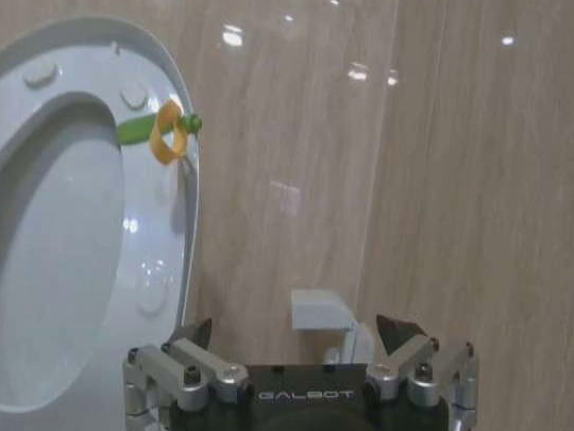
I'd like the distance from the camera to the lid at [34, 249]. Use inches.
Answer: 18.1in.
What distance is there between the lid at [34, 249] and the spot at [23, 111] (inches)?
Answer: 5.5in.
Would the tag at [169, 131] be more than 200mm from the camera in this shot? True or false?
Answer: True.
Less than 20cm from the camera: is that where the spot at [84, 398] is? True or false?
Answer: False.
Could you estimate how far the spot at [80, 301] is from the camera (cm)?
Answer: 44.8cm.
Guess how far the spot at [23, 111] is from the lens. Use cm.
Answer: 45.9cm.
